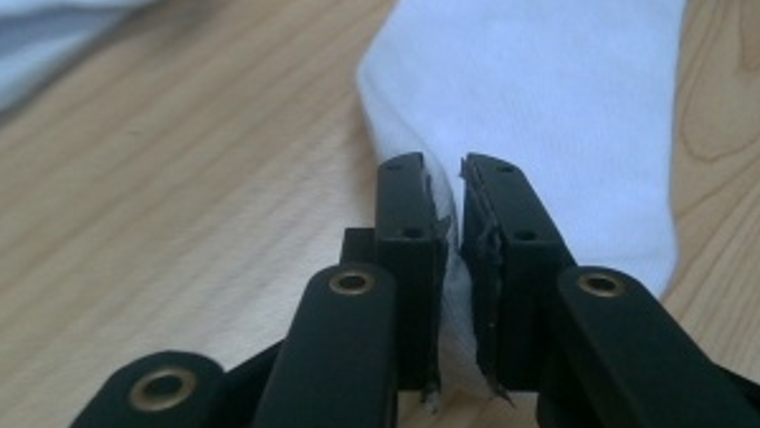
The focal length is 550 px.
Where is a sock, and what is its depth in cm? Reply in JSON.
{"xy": [518, 69], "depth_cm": 14.8}
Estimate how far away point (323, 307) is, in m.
0.071
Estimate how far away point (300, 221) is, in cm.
12.2
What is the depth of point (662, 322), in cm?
6.8
